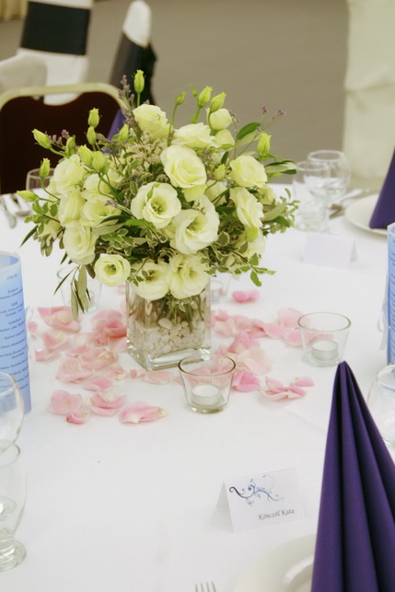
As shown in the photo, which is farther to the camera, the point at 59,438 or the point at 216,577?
the point at 59,438

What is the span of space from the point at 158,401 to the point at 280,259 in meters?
0.65

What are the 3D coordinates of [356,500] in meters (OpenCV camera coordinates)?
(0.16, 0.21, 0.98)

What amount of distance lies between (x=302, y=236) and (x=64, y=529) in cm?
114

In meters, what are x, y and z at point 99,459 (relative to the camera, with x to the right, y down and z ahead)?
(-0.14, 0.23, 1.32)

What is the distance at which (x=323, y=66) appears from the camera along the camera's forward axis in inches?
325

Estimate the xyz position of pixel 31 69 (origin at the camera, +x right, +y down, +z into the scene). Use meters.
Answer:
(-0.60, -0.82, 3.49)

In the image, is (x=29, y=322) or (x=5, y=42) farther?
(x=5, y=42)

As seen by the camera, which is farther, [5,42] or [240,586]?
[5,42]

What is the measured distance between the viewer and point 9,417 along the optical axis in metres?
1.20

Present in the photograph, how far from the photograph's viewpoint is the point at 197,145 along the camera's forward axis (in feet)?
4.63

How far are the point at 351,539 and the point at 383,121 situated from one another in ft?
11.3

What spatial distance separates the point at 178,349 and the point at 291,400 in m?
0.21

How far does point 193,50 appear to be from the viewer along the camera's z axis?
8939 mm

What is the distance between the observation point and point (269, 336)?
5.50ft

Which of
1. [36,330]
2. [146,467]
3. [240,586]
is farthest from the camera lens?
[36,330]

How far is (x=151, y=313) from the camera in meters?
1.53

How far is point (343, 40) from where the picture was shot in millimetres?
9258

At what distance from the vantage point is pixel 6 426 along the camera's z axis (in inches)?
47.2

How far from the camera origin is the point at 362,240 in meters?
2.11

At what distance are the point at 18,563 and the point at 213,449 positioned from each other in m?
0.34

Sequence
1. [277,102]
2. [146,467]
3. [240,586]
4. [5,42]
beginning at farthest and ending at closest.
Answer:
1. [5,42]
2. [277,102]
3. [146,467]
4. [240,586]

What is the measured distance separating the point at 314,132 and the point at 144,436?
17.2ft
